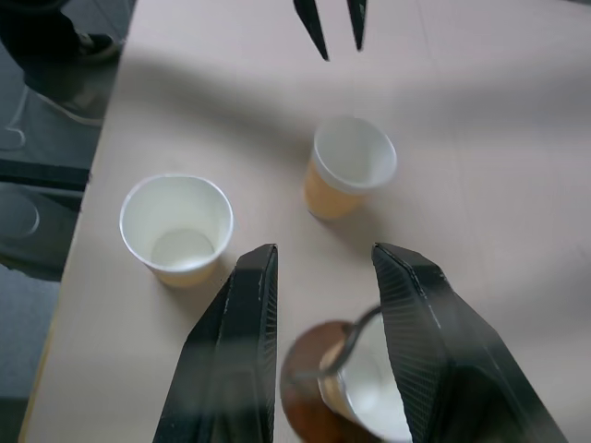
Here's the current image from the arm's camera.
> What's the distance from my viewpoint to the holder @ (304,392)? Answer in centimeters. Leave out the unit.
28.9
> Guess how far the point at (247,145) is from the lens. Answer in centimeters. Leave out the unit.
38.0
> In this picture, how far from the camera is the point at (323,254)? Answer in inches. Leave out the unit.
13.7
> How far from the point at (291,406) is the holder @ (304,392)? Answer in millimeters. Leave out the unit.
14
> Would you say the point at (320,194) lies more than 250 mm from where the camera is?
yes
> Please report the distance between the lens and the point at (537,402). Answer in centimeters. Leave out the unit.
5.7
